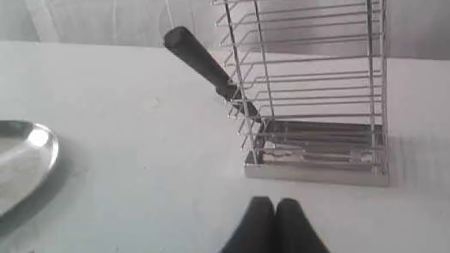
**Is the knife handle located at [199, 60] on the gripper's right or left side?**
For the knife handle located at [199, 60], it's left.

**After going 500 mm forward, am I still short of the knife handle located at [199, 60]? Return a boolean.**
False

